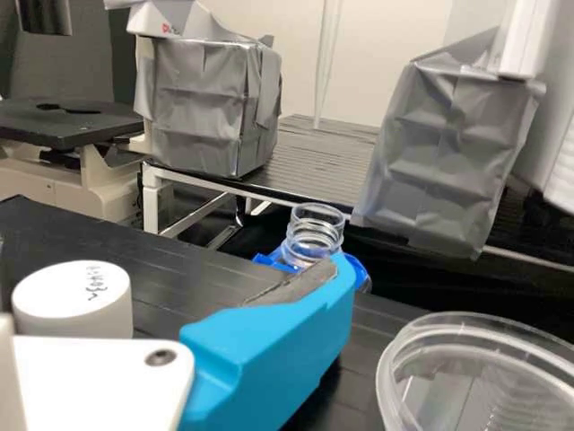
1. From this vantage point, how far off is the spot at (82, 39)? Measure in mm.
The camera is 1008 millimeters from the spot at (82, 39).
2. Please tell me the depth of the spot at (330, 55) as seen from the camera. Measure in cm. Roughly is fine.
28 centimeters from the camera.
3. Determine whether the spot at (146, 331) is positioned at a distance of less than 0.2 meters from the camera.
yes
